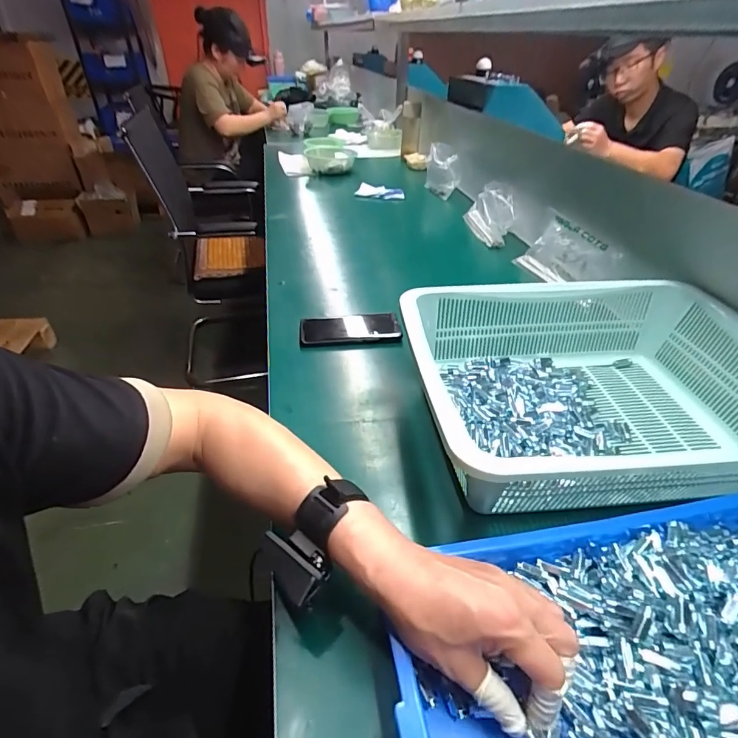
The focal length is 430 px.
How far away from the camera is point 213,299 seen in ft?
4.944

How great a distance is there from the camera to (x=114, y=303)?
2.055 m

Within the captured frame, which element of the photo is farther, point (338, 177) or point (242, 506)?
point (338, 177)

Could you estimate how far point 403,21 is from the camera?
1.242 meters

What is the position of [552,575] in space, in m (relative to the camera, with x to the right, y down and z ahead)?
(0.163, 0.183, 0.380)

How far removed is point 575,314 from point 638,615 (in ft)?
1.318

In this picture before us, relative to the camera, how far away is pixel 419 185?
1429 mm

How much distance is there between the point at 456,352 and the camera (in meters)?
0.633

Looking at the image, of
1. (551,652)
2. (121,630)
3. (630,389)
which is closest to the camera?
(551,652)

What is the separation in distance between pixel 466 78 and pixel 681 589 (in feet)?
4.819

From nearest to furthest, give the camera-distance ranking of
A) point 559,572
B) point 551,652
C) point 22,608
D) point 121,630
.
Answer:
point 551,652
point 22,608
point 559,572
point 121,630

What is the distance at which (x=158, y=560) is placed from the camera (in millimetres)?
1191

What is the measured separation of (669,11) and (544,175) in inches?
27.45

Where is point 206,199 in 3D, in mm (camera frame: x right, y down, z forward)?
(-812, -845, 2140)

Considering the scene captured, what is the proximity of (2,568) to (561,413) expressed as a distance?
528 millimetres

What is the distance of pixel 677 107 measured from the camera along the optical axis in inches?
54.30

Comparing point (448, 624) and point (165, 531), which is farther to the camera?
point (165, 531)

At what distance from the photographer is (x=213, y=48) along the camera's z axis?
1909 millimetres

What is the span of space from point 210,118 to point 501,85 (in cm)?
128.2

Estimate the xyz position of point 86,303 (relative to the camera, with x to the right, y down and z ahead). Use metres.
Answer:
(-1.359, -0.314, 2.059)

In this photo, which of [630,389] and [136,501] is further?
[136,501]

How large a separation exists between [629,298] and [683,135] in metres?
1.216

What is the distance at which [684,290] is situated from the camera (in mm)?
586
